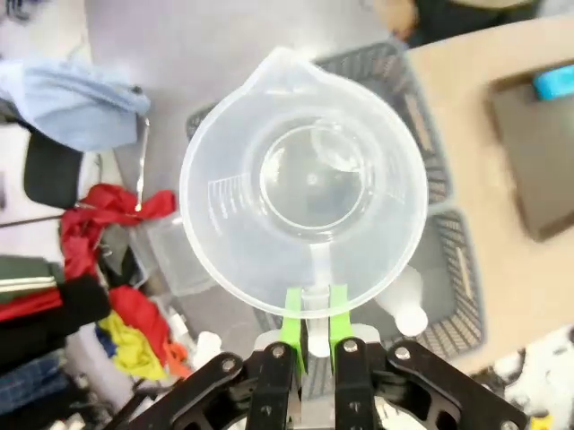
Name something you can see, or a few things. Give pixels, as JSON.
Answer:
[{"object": "clear jug", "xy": [305, 179]}]

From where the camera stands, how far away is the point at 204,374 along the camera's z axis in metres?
0.097

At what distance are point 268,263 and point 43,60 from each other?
47.72 inches

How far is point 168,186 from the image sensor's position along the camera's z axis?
152.8 centimetres

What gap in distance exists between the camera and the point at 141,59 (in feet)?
4.808

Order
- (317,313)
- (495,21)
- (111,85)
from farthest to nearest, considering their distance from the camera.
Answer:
1. (111,85)
2. (495,21)
3. (317,313)

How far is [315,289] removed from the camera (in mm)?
142

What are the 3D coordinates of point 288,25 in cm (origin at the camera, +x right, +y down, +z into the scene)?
(-0.8, -90.7, 133.0)

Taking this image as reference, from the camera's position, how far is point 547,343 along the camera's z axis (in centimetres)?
60.9

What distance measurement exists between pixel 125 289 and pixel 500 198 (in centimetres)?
153.6

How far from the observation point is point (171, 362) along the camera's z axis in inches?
54.31

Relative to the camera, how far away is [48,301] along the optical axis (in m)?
0.900

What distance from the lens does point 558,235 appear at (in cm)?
42.9

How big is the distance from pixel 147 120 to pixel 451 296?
155.1 cm

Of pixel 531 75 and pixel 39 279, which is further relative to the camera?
pixel 39 279

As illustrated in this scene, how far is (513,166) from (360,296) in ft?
1.627

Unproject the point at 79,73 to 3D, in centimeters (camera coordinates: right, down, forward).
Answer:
(-78.3, -54.5, 94.5)
